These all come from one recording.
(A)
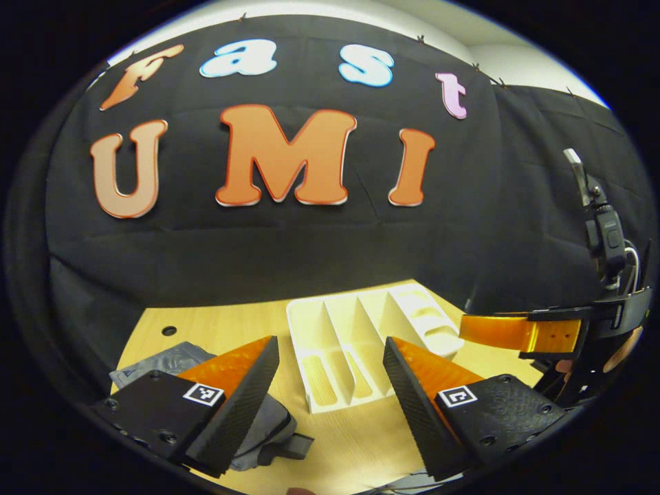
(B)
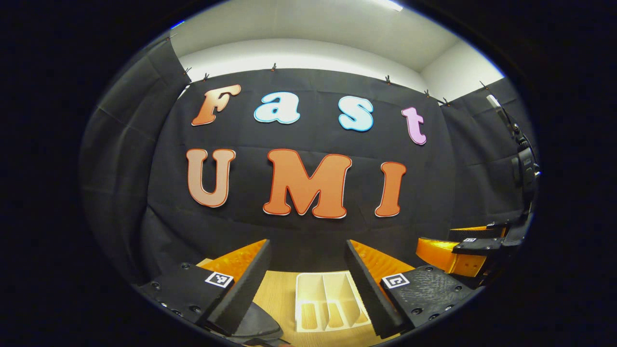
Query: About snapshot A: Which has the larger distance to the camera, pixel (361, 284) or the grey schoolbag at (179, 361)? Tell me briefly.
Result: Pixel (361, 284), by depth.
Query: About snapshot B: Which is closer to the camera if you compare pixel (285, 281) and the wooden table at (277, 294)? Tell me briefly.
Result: It's the wooden table at (277, 294).
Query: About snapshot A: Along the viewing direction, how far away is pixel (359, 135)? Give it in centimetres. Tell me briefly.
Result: Its depth is about 54.0cm.
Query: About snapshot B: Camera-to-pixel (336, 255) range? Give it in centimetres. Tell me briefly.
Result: Roughly 69.1cm from the viewpoint.
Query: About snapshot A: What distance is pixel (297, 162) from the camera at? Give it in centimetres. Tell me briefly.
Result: Looks like 53.1cm.
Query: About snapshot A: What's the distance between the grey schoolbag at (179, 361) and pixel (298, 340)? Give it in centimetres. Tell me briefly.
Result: Best guess: 33.2cm.
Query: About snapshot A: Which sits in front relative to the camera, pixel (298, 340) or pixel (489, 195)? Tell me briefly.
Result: The closer one is pixel (298, 340).
